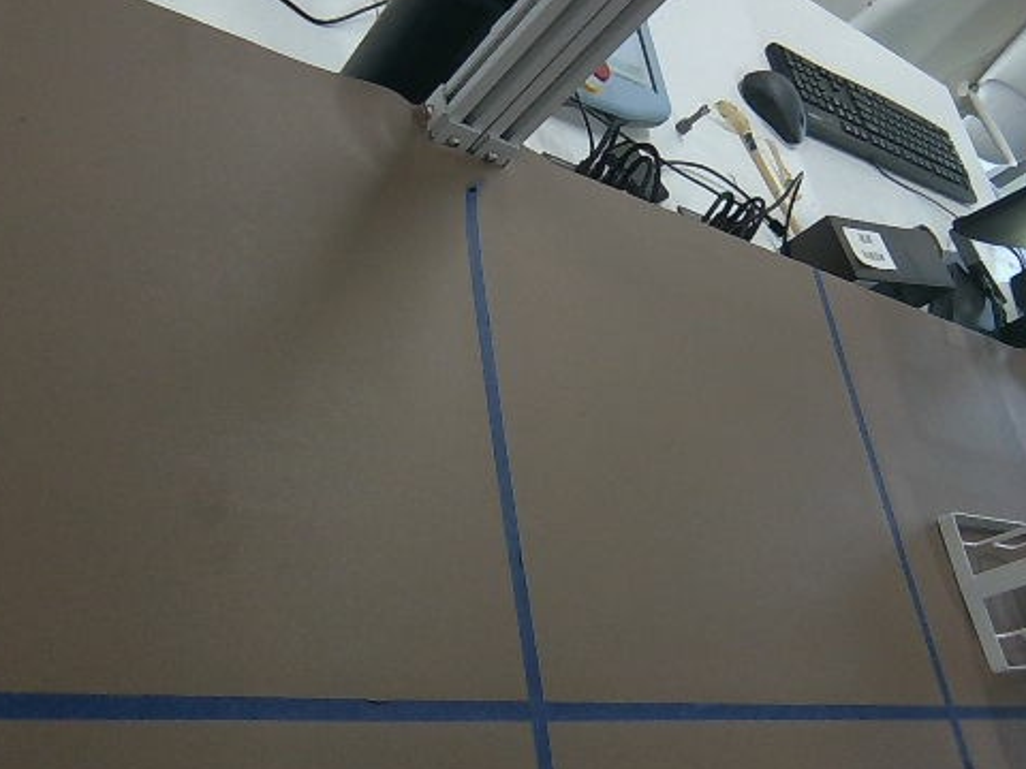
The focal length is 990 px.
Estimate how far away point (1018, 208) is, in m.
1.05
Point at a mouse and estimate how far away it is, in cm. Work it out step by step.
Location: (766, 90)
Edge pixels: (748, 72), (805, 130)
Span in pixels = √((805 - 748)² + (130 - 72)²) = 81 px
Actual span ≈ 10.2 cm
Distance from the camera = focal length × actual span / span in pixels = 990 × 10.2 / 81 = 124.7 cm
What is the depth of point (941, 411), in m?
0.94
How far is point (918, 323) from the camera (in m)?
1.00
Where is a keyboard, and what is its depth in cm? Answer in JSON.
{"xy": [851, 118], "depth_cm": 137.2}
